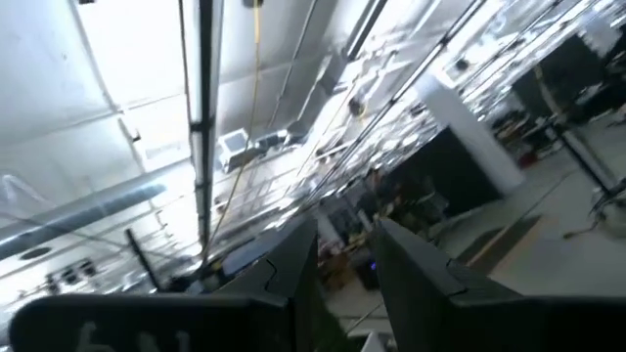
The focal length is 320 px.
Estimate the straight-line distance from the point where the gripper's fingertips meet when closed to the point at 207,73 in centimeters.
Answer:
238.6

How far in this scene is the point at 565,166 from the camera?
13.336ft

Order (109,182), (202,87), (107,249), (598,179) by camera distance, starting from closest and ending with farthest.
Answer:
(202,87) → (598,179) → (109,182) → (107,249)

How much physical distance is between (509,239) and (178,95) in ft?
11.32

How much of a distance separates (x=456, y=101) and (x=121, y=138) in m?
3.90

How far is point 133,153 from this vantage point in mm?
2906

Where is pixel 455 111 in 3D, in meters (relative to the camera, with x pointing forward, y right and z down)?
(4.192, 1.867, -0.879)

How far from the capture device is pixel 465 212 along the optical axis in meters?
4.18

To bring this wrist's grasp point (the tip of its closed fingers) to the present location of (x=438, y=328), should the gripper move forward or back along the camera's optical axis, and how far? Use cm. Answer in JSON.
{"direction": "back", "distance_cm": 4.8}

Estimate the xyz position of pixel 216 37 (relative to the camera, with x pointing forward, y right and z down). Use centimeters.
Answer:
(195.9, -61.3, -87.4)

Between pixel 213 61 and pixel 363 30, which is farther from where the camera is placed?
pixel 363 30

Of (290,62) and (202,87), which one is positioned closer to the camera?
(202,87)

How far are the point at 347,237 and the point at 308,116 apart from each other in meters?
1.76

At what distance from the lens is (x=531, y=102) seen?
2.95 m

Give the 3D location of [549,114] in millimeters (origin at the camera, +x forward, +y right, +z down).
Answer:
(2871, 2148, -579)

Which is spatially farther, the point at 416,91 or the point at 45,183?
the point at 416,91

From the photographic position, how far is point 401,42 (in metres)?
3.52

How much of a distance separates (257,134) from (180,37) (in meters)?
1.70

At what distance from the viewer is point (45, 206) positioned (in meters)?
2.93

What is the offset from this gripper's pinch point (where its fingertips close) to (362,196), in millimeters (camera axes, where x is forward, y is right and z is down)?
(4433, 668, 241)

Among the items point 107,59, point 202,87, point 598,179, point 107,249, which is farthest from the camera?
point 107,249

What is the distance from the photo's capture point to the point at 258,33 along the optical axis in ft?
8.26

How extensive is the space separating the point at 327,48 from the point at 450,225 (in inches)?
117.32

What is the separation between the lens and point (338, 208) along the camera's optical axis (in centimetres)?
456.5

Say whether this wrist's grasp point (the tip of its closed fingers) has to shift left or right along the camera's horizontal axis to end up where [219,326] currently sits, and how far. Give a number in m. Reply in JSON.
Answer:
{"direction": "left", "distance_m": 0.021}

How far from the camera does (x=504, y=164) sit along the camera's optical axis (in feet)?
13.09

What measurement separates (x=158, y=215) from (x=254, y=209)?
4.332 ft
